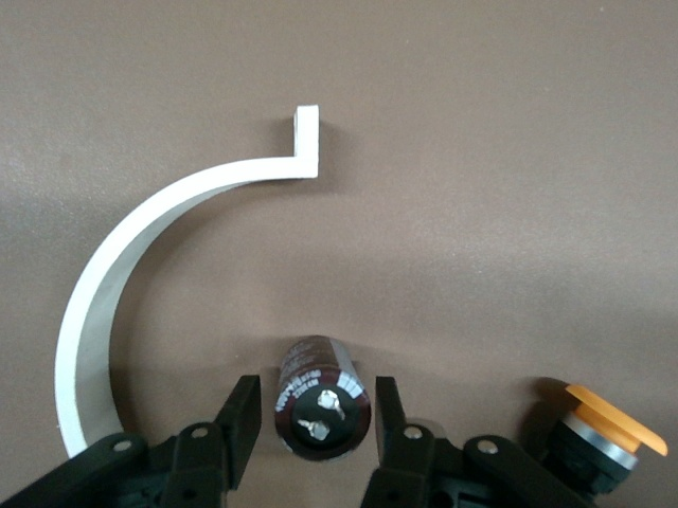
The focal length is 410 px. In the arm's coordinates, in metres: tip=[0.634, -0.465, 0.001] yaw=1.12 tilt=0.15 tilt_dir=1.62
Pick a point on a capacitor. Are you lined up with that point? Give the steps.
Capacitor: at (318, 394)
Where the gripper would land: (316, 413)
Gap right in the image ≈ -0.001 m
Gap up in the image ≈ 0.023 m
Image right, in the arm's axes = (cos(yaw), sin(yaw)) = (cos(1.12), sin(1.12)) = (0.436, 0.900)
Image up, in the arm's axes = (-sin(yaw), cos(yaw)) = (-0.900, 0.436)
Move = gap right × image right + gap up × image up = -0.001 × (0.436, 0.900) + 0.023 × (-0.900, 0.436) = (-0.021, 0.009) m
Goal = tip + move = (0.634, -0.465) + (-0.021, 0.009) = (0.613, -0.456) m
Distance to move = √((-0.021)² + 0.009²) = 0.023 m
Lined up (within 0.02 m)? 0.023 ≥ 0.02, so no
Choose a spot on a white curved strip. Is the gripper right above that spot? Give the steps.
White curved strip: at (118, 265)
Where the gripper would land: (316, 413)
Gap right in the image ≈ -0.068 m
Gap up in the image ≈ 0.062 m
Image right, in the arm's axes = (cos(yaw), sin(yaw)) = (cos(1.12), sin(1.12)) = (0.436, 0.900)
Image up, in the arm's axes = (-sin(yaw), cos(yaw)) = (-0.900, 0.436)
Move = gap right × image right + gap up × image up = -0.068 × (0.436, 0.900) + 0.062 × (-0.900, 0.436) = (-0.085, -0.034) m
Goal = tip + move = (0.634, -0.465) + (-0.085, -0.034) = (0.549, -0.499) m
Distance to move = √((-0.085)² + (-0.034)²) = 0.092 m
Lined up (within 0.02 m)? 0.092 ≥ 0.02, so no
